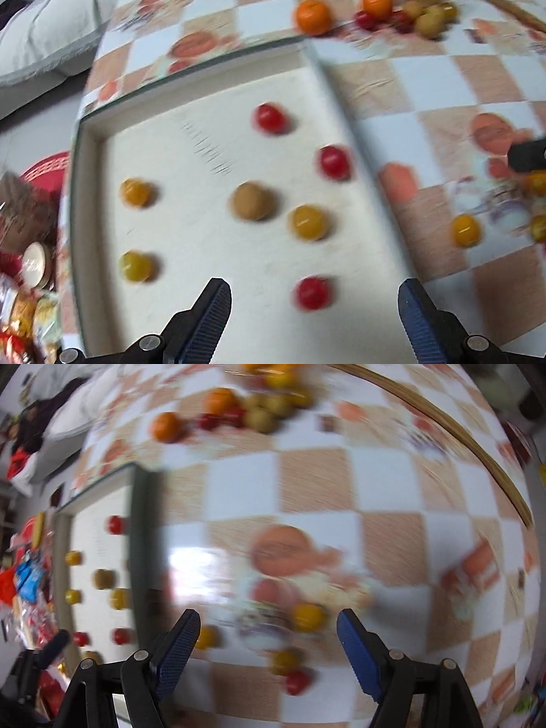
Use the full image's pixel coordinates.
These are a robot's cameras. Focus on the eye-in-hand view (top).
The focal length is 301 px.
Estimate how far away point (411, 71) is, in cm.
23.8
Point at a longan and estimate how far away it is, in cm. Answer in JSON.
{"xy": [254, 201], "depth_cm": 17.6}
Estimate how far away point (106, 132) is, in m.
0.220
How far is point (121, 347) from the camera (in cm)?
16.5
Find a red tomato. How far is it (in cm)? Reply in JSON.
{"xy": [311, 292], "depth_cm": 16.3}
